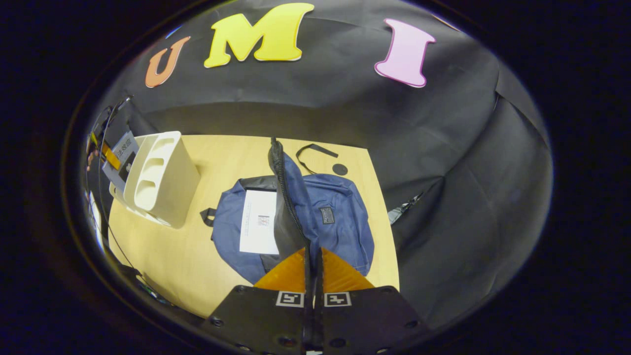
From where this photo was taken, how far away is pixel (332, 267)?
10.8 centimeters.

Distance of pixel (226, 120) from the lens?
51.8 centimeters.

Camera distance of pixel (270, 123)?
54.0 centimeters.

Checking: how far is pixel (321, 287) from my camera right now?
8.3 centimeters.

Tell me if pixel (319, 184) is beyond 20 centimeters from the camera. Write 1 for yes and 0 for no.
1

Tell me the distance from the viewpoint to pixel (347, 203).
42.0 centimeters.

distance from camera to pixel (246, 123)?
53.8 centimeters.

